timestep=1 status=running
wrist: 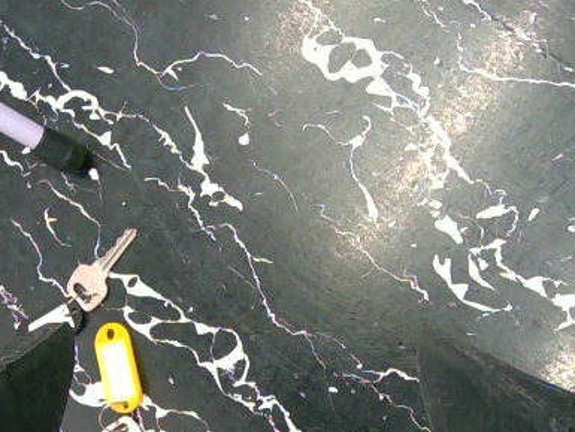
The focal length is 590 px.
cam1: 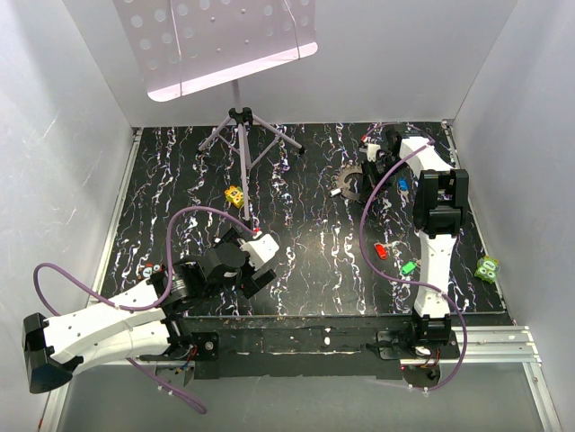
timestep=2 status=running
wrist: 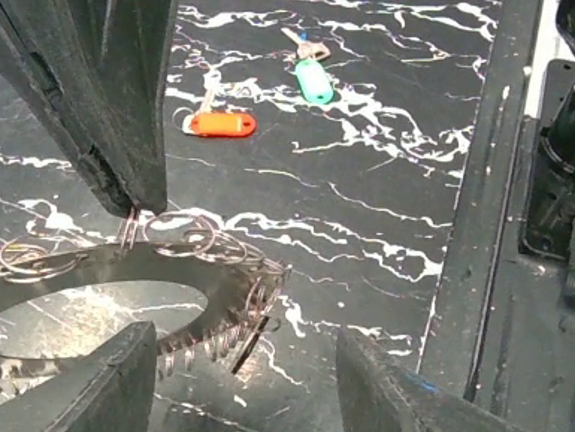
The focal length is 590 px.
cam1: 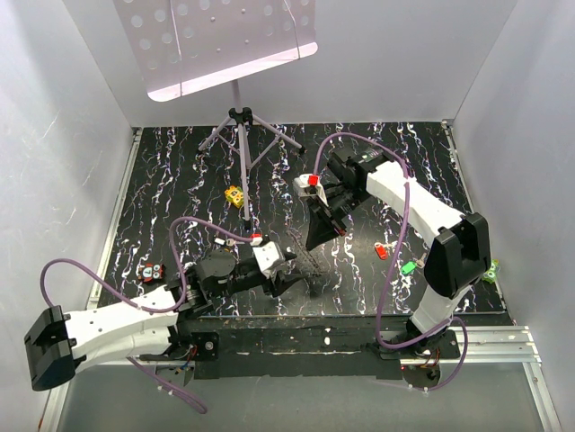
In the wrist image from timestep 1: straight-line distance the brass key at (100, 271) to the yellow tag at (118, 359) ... 5 centimetres
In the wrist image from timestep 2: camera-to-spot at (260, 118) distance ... 46 centimetres
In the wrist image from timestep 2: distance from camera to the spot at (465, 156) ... 44 centimetres
